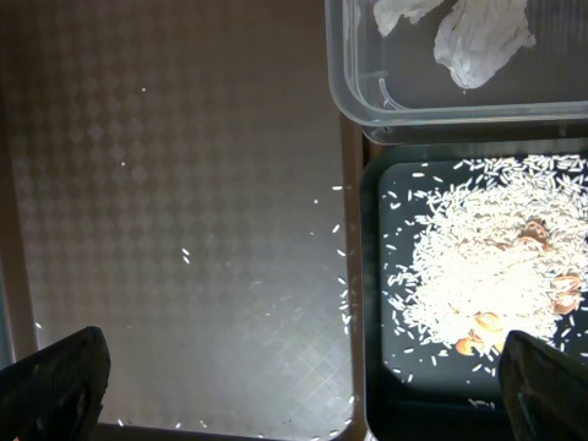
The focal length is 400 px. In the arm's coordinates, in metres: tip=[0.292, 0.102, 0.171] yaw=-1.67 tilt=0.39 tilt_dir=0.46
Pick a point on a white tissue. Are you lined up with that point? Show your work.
White tissue: at (483, 34)
Spot straight below the gripper: (357, 246)
Error right in the image ≈ 0.069 m
Error up in the image ≈ 0.126 m
Image right, in the arm's axes = (cos(yaw), sin(yaw)) = (cos(-1.67), sin(-1.67)) = (-0.099, -0.995)
Image up, in the arm's axes = (-sin(yaw), cos(yaw)) = (0.995, -0.099)
Move = error right * image right + error up * image up = 0.069 * (-0.099, -0.995) + 0.126 * (0.995, -0.099) = (0.119, -0.081) m
Target = tip + move = (0.292, 0.102) + (0.119, -0.081) = (0.411, 0.021) m
Distance to move = sqrt(0.119^2 + (-0.081)^2) = 0.144 m
Lined up (within 0.02 m)? 0.144 >= 0.02, so no
